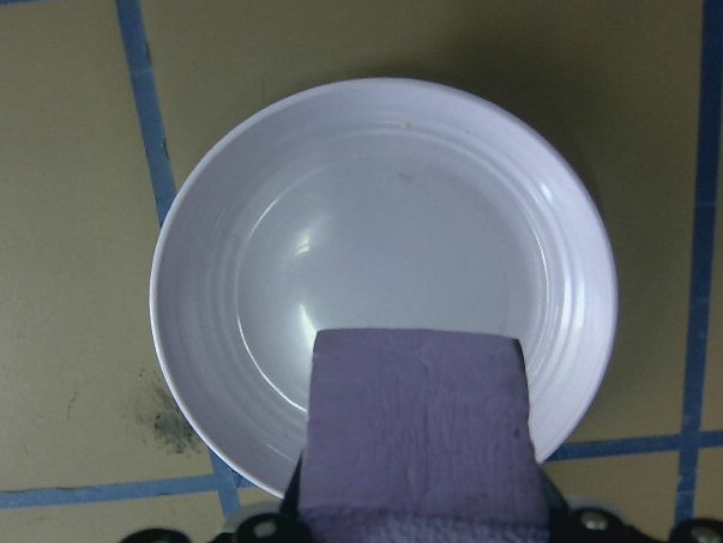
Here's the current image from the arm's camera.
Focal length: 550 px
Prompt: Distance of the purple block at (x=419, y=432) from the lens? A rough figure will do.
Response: approx. 13 centimetres

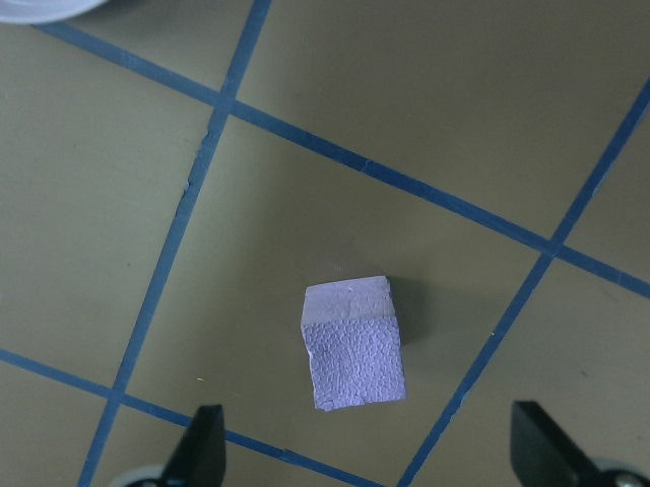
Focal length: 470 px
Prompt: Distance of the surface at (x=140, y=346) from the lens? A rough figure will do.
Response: approx. 34 centimetres

